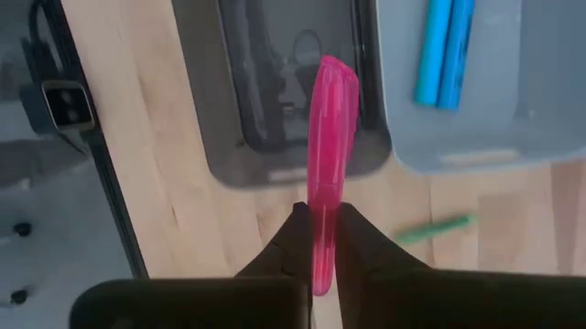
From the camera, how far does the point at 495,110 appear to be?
0.888ft

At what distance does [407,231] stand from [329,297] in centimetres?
11.9

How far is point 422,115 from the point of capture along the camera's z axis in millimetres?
279

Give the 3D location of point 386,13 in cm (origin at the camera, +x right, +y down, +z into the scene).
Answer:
(8.4, -13.5, 25.9)

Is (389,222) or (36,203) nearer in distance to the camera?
(389,222)

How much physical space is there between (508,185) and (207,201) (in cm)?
31.0

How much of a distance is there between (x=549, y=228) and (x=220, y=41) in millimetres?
377

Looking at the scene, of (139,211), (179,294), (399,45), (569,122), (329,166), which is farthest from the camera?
(139,211)

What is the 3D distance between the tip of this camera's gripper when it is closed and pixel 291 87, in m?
0.200

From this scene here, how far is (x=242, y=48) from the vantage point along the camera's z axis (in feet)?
0.918

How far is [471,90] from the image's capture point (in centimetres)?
26.8

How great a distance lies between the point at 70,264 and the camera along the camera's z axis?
1346mm

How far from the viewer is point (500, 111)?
0.270 m

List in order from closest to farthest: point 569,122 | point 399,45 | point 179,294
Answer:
point 179,294 → point 569,122 → point 399,45

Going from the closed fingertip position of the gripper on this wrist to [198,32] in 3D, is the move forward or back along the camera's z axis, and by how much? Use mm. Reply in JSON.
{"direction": "forward", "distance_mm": 122}

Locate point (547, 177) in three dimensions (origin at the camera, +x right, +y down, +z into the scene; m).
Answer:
(0.250, 0.011, 0.286)

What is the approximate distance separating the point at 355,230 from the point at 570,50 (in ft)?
0.802

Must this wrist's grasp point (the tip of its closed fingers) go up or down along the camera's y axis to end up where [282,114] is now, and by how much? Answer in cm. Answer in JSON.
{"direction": "up", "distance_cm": 7.0}

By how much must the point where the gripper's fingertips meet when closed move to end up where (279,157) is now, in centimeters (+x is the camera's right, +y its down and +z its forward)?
(-2.2, -2.7, 19.5)

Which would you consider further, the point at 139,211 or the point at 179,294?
the point at 139,211

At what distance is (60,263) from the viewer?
4.432 ft

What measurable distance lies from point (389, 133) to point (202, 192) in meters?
0.207

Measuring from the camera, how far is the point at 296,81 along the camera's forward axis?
283mm

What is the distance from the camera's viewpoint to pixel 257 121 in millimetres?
297

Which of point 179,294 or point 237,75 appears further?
point 237,75

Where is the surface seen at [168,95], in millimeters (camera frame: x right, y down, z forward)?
(-123, -72, 298)

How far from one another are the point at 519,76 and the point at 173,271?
0.412m
